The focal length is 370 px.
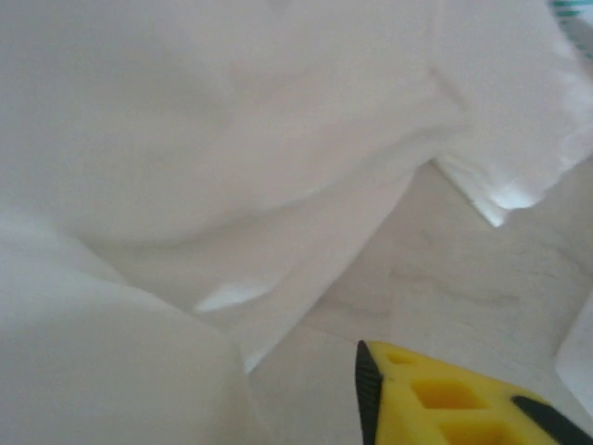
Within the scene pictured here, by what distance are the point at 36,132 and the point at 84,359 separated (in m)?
0.095

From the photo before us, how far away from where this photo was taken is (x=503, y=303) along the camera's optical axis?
220 mm

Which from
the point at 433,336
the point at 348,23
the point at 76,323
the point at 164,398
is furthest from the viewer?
the point at 348,23

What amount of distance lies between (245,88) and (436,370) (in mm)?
164

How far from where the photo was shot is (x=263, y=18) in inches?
8.06

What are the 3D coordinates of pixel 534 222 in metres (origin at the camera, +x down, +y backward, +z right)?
(-0.001, -0.245, 0.164)

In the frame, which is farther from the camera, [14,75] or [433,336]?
[433,336]

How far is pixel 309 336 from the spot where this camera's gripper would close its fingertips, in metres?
0.083

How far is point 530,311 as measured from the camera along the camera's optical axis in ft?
0.741

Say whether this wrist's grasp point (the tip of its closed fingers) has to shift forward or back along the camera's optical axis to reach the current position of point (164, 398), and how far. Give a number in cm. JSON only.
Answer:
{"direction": "back", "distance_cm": 2.0}

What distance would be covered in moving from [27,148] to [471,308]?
0.774 feet

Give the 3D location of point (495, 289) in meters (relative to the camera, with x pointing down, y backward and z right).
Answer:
(0.040, -0.220, 0.123)

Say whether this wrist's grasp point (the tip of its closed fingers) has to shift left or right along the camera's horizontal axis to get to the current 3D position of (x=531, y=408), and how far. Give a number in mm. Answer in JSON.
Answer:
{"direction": "right", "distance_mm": 38}

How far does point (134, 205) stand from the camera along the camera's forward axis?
0.159 metres

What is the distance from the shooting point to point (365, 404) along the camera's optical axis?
0.297 ft

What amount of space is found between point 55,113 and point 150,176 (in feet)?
0.155

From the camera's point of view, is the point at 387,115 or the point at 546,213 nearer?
the point at 387,115

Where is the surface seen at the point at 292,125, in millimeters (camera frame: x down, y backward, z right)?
(-53, -196, 0)

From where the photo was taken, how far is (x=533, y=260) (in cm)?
23.6

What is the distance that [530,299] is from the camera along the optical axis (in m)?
0.228

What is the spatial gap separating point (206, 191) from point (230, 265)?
0.037 m

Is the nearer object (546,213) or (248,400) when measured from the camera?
(248,400)

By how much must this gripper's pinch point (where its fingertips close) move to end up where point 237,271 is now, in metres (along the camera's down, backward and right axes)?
(-0.013, -0.075, -0.027)

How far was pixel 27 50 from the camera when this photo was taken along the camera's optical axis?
0.157 m

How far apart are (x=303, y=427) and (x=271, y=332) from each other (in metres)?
0.045

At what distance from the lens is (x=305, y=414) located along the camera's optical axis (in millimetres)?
164

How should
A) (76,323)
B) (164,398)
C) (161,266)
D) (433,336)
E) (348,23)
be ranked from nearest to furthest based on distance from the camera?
(164,398)
(76,323)
(161,266)
(433,336)
(348,23)
